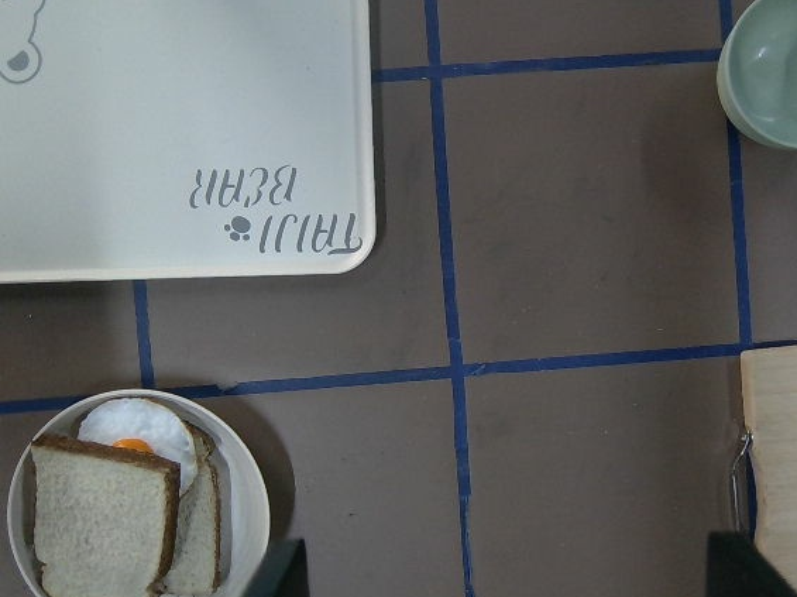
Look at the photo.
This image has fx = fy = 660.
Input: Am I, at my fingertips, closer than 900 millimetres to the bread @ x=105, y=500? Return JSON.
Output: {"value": true}
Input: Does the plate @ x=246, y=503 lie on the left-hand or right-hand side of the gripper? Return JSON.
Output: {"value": "left"}
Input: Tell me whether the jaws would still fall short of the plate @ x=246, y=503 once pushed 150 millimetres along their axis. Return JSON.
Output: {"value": true}
